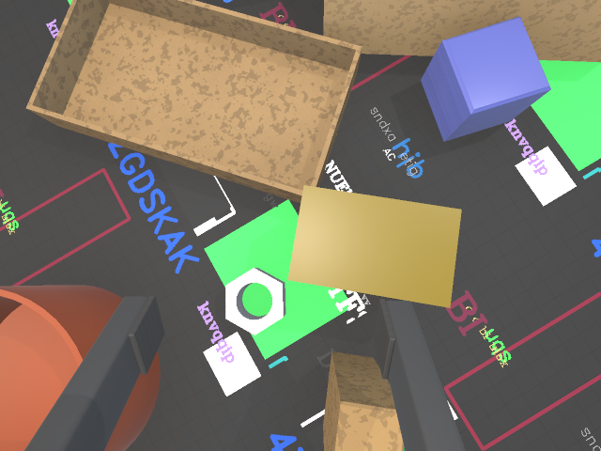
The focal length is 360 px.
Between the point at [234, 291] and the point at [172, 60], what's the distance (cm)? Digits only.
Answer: 12.5
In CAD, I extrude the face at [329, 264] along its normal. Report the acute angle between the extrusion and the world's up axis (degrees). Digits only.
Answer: 0
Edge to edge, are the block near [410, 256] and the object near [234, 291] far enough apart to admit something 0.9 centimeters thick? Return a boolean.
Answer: false
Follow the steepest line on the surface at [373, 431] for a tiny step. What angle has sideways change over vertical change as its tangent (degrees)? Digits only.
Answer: 90
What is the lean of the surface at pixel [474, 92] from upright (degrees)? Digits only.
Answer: 90
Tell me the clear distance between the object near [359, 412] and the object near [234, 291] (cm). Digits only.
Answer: 2.8
